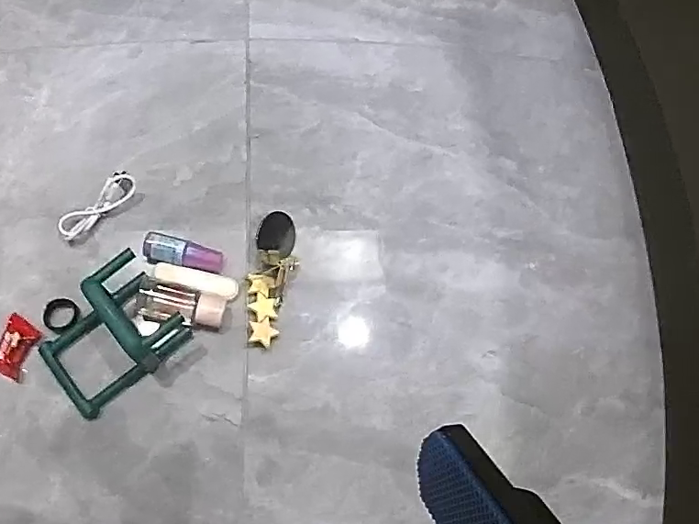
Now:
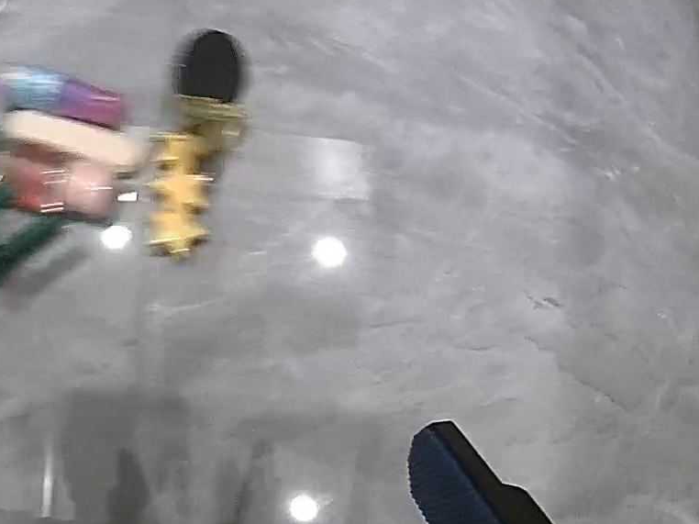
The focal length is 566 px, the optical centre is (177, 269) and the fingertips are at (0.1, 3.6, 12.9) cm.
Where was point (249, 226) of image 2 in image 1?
[303, 326]
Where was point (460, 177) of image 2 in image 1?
[426, 284]
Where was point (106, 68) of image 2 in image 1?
[208, 233]
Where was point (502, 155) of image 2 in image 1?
[454, 266]
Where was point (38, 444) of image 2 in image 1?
[184, 467]
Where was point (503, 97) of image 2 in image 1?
[454, 227]
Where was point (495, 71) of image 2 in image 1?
[448, 210]
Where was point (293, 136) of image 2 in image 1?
[325, 269]
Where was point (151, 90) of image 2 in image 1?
[239, 247]
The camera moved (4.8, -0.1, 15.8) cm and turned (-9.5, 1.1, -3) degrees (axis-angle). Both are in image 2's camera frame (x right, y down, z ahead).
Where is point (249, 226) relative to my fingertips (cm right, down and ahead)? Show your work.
In image 1: (303, 326)
Lens distortion: too large to triangulate
Depth: about 23.5 cm
Right of the camera = (x - centre x) * depth / focal length = (249 - 177) * 23.5 / 566 = 3.0 cm
Down from the camera = (y - centre y) * depth / focal length = (226 - 269) * 23.5 / 566 = -1.8 cm
From the fingertips = (right, down, depth) - fingertips = (3.0, -1.8, 23.5) - (0.1, 3.6, 12.9) = (2.9, -5.4, 10.6) cm
Between the fingers? no
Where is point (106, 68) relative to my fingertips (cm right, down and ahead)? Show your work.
In image 1: (208, 233)
Lens distortion: small
With the camera's turn undone = (208, 233) rotated by (9.5, -1.1, 3) degrees = (202, 138)
Disparity in x = 202 - 106 = 96 px
Pixels from centre = 202 - 177 = 25 px
Depth = (focal length * move right - pixels from centre * move ahead) / disparity = (566 * 4.8 - 25 * 15.8) / 96 = (2716.8 - 395) / 96 = 2321.8 / 96 = 24.2 cm
Right of the camera: about -3.2 cm
Down from the camera: about -9.1 cm
From the fingertips = (right, down, depth) - fingertips = (-3.2, -9.1, 24.2) - (0.1, 3.6, 12.9) = (-3.3, -12.7, 11.3) cm
Between the fingers? no
